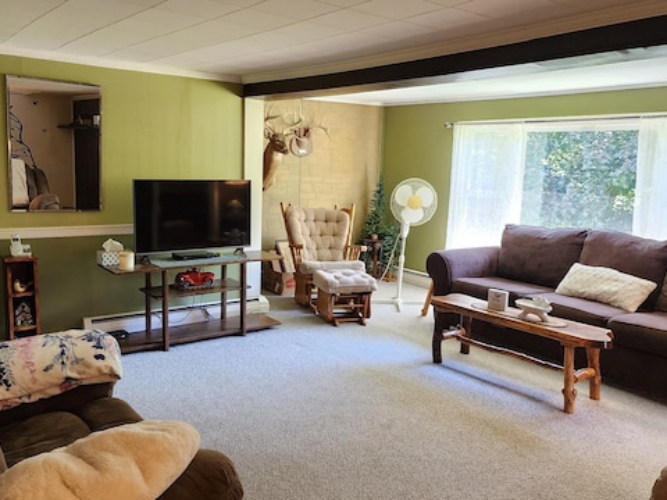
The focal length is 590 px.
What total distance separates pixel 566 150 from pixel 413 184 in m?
1.48

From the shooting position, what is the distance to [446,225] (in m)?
6.80

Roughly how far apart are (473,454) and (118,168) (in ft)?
11.1

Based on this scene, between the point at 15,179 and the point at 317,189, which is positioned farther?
the point at 317,189

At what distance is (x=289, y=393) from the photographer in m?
3.67

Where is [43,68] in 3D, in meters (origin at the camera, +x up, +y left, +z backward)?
(1.32, 2.11, -4.22)

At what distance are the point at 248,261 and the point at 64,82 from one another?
1951mm

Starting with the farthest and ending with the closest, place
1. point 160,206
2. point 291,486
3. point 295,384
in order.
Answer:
point 160,206 > point 295,384 > point 291,486

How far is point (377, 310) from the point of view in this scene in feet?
19.3

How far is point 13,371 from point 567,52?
2.92 m

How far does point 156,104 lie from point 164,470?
3972mm

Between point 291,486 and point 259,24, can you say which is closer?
point 291,486

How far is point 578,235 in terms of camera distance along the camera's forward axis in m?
5.06

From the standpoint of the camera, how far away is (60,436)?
201 centimetres

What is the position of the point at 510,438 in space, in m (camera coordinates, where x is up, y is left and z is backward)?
(-1.01, -0.95, -3.20)

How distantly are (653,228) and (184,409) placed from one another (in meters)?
4.10

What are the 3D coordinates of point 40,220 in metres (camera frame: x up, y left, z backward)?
(0.22, 2.20, -4.35)

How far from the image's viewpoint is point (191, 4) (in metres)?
2.86

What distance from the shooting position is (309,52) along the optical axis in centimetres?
398

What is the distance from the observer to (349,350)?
458 cm

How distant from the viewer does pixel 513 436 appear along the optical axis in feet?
10.6

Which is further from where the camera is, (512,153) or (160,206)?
(512,153)

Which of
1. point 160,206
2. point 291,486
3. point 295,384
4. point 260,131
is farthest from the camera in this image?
point 260,131
